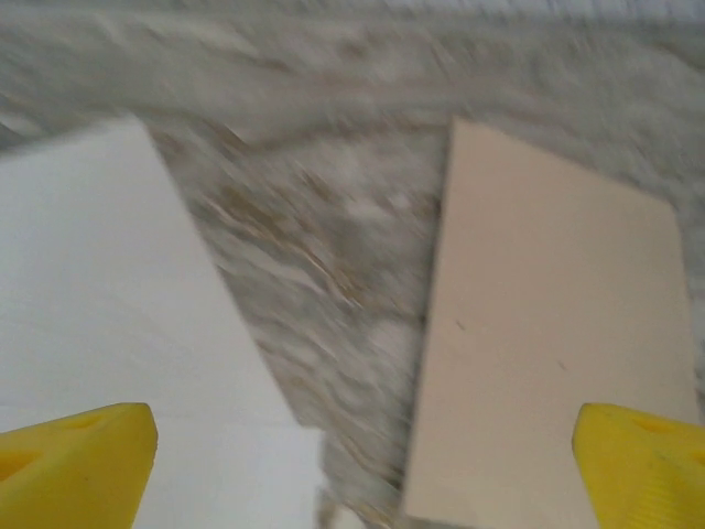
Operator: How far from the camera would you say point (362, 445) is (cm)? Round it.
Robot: Approximately 28 cm.
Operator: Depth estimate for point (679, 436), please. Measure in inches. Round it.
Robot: Approximately 3 in.
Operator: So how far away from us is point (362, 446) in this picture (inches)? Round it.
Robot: Approximately 11 in.
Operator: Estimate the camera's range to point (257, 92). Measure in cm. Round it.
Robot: Approximately 36 cm.
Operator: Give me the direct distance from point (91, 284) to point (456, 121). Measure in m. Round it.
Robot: Approximately 0.33 m.
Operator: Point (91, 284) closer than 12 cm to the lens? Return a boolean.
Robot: False
